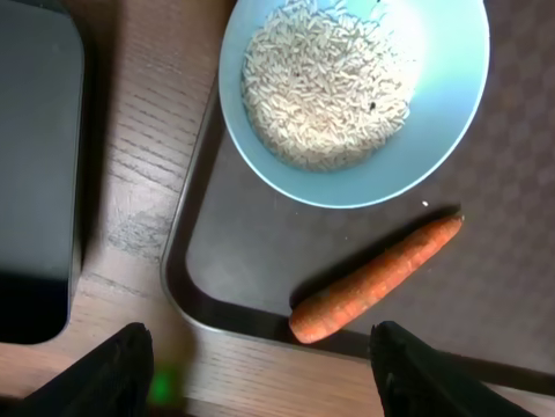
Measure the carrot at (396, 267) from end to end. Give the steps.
Real span ~ 12.6 cm
Edges: (294, 332), (460, 228)
Span in pixels = sqrt((460 - 294)**2 + (332 - 228)**2) = 196 px
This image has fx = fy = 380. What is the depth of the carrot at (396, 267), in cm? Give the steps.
Distance = focal length * real span / span in pixels = 380 * 12.6 / 196 = 24.4 cm
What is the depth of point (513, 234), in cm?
26.0
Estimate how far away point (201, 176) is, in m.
0.22
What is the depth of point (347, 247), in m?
0.25
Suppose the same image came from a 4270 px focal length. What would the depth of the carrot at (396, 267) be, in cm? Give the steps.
Distance = focal length * real span / span in pixels = 4270 * 12.6 / 196 = 274.5 cm
